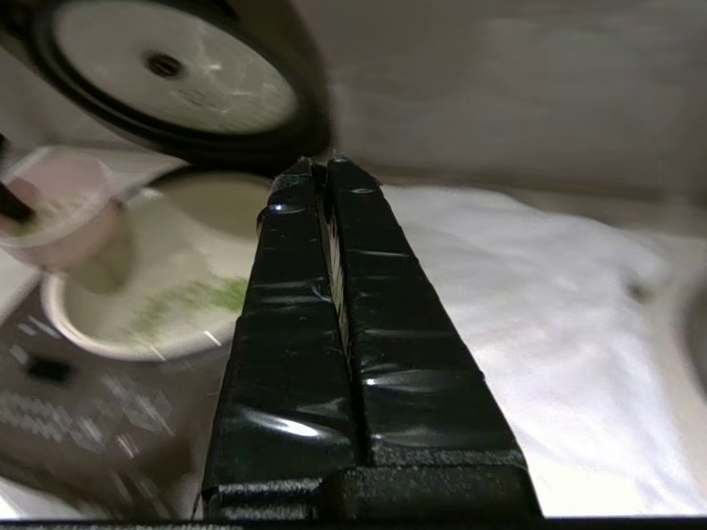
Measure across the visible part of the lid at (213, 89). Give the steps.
Real size ≈ 27.0 cm
Edge pixels: (29, 23), (327, 130)
Apparent size = √((327 - 29)² + (130 - 23)²) = 317 px
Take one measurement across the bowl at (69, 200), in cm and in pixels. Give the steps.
Real size ≈ 11.4 cm
Edge pixels: (14, 256), (104, 166)
Apparent size = √((104 - 14)² + (256 - 166)²) = 127 px
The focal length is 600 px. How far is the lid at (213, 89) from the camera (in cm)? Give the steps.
Depth = focal length · real size / apparent size = 600 · 27.0 / 317 = 51.1 cm
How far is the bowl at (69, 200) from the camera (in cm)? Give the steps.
Depth = focal length · real size / apparent size = 600 · 11.4 / 127 = 53.9 cm
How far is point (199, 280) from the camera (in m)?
0.645
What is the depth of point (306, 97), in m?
0.517
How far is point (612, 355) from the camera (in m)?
0.529
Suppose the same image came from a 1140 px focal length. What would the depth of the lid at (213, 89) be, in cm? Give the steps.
Depth = focal length · real size / apparent size = 1140 · 27.0 / 317 = 97.1 cm
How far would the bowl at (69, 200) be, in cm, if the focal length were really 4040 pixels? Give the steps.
Depth = focal length · real size / apparent size = 4040 · 11.4 / 127 = 362.6 cm
